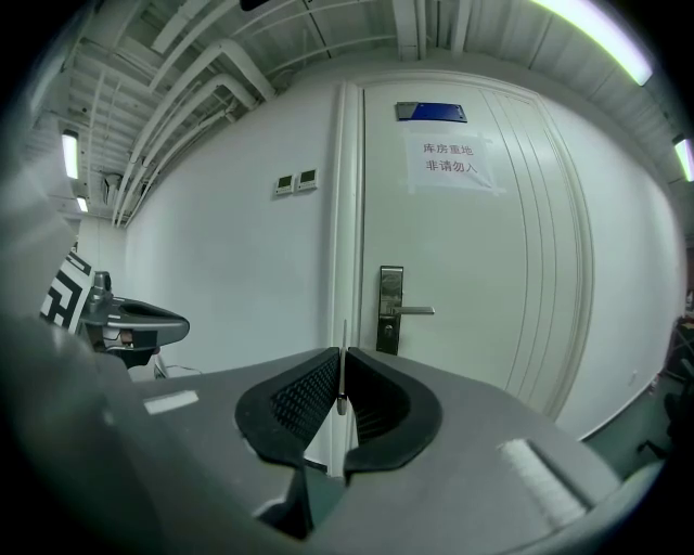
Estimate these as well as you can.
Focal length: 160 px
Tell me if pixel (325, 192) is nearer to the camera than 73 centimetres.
yes
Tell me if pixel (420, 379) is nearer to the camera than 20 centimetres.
yes
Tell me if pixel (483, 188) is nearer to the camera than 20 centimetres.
no
